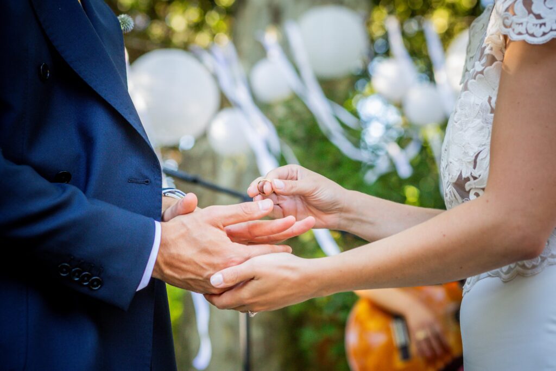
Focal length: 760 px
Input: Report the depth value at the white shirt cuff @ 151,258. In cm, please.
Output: 98.7
